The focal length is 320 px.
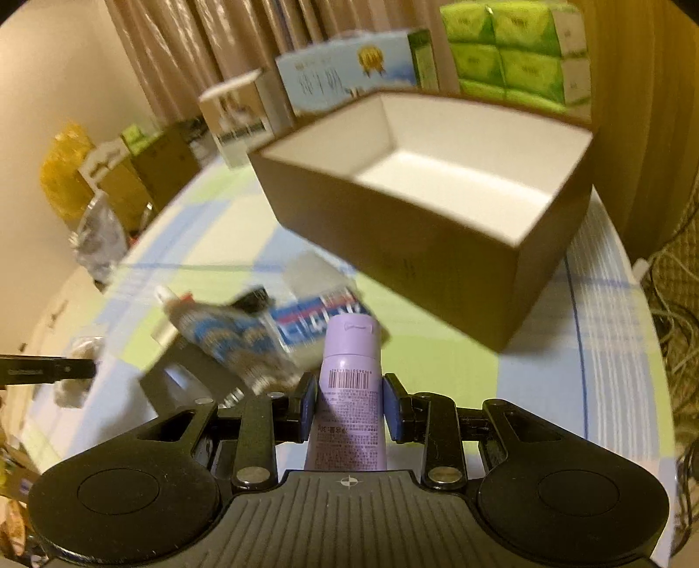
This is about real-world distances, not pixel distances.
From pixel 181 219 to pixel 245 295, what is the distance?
0.347 metres

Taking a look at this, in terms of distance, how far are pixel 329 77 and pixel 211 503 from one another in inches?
24.74

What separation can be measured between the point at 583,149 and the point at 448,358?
28.0cm

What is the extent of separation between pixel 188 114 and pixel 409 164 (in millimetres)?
1766

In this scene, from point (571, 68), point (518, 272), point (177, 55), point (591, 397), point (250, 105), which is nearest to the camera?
point (518, 272)

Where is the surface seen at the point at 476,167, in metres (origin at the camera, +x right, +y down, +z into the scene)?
(0.181, -0.192, 0.411)

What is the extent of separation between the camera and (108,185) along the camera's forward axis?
1.011 meters

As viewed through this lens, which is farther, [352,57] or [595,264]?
[352,57]

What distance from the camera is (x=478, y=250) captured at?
0.603 ft

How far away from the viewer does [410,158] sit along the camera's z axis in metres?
0.481

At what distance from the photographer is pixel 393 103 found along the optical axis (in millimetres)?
434

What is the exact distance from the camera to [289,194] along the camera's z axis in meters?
0.347

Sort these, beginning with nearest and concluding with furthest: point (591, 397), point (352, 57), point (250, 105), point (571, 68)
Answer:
point (591, 397) < point (571, 68) < point (352, 57) < point (250, 105)

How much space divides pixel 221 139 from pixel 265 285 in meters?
0.429

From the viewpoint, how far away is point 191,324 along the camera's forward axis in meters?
0.247

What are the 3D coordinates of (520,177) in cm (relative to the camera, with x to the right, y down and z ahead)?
(22.5, -16.5, 36.4)

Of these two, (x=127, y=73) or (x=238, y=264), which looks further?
(x=127, y=73)

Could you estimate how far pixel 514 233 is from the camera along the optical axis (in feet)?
1.060

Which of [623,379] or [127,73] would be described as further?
[127,73]

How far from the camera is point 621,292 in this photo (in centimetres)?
24.0

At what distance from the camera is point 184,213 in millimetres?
578

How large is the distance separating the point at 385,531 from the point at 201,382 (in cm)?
23.6

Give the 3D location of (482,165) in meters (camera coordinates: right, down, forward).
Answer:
(0.186, -0.191, 0.401)
